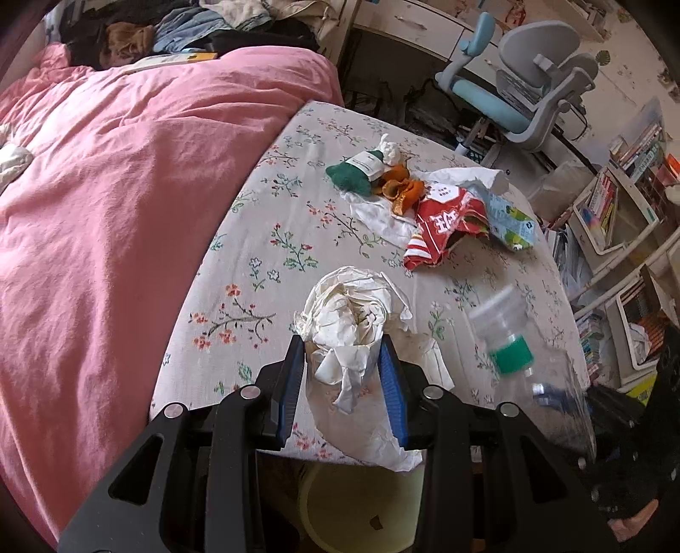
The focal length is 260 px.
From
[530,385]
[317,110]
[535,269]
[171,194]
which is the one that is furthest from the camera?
[317,110]

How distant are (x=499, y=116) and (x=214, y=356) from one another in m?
0.88

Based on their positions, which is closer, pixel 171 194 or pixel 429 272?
pixel 171 194

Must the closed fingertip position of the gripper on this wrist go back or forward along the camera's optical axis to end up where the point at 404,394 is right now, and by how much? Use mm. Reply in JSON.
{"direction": "back", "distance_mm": 56}

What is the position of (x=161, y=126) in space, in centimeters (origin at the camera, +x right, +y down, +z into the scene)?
(-18.0, -15.3, 18.8)

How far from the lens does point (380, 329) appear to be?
0.359 ft

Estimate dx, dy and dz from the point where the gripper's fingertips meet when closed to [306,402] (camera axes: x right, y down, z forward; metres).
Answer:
(-0.020, 0.043, 0.018)

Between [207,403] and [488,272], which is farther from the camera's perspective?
[488,272]

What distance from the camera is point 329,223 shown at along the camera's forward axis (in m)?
0.24

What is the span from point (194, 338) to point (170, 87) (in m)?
0.36

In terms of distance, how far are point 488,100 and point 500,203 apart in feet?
1.86

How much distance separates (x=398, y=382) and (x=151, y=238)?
18.8 cm

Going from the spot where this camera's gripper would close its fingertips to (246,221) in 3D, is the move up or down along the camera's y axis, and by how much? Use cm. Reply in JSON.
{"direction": "up", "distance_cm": 8.1}

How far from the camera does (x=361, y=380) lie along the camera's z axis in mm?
101

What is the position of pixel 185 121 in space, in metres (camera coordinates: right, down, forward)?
(-0.167, -0.170, 0.212)

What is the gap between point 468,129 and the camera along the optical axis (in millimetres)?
1203

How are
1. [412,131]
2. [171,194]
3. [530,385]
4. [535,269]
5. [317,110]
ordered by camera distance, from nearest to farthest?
1. [171,194]
2. [530,385]
3. [535,269]
4. [317,110]
5. [412,131]

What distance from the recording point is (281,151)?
0.910ft

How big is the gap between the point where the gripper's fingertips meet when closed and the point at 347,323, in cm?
2.5

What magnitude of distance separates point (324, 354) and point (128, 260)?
152 millimetres

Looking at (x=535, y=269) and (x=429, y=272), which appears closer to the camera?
(x=429, y=272)

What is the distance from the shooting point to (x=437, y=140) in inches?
44.37

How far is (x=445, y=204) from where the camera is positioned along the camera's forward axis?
0.25 m

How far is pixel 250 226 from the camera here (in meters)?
0.21

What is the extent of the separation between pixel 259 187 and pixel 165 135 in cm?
11.7

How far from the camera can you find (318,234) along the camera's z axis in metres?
0.23

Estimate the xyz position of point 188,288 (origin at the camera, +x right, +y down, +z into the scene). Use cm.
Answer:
(-11.0, 0.9, 16.9)
